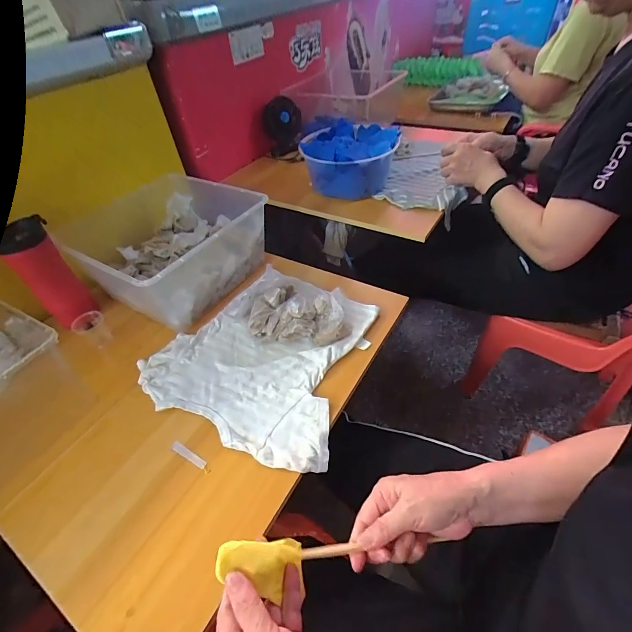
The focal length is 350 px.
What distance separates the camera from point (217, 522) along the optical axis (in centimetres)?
40.3

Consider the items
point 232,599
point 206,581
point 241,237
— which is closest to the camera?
point 232,599

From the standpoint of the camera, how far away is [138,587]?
0.36m

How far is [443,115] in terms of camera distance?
128.2 cm

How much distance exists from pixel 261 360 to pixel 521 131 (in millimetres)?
1301

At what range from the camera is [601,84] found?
1.745 ft

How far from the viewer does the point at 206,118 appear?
1029 mm

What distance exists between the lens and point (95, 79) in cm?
65.1

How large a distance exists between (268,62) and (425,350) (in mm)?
999

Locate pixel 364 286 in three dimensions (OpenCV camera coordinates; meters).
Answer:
(0.094, -0.057, 0.665)

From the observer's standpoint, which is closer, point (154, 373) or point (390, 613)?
point (390, 613)

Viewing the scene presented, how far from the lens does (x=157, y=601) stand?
0.35 m

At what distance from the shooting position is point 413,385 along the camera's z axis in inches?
43.01

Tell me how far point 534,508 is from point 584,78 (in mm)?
1365

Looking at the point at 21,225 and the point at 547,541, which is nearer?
the point at 547,541

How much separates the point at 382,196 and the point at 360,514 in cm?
67.2

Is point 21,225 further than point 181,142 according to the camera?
No

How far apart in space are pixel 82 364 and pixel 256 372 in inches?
11.91

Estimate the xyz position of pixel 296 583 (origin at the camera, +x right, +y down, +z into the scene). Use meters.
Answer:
(-0.018, 0.243, 0.315)

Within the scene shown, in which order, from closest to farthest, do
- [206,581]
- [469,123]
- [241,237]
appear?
[206,581], [241,237], [469,123]

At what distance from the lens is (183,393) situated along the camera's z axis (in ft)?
1.73

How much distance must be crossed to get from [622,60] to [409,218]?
0.38 meters

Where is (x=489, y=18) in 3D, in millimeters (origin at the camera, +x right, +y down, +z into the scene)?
(862, -1479, 1721)
